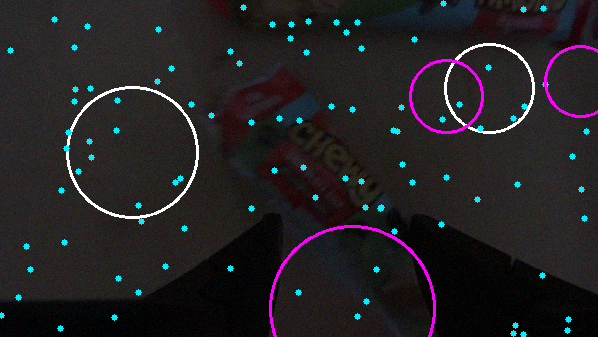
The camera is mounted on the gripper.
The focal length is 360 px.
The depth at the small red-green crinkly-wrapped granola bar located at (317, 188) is 10.9 cm.
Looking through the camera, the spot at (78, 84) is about 12.3 cm away.
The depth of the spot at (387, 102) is 13.2 cm.
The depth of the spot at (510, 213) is 14.3 cm.
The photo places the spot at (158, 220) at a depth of 13.3 cm.
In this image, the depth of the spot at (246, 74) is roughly 12.7 cm.
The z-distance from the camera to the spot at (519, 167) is 14.0 cm.
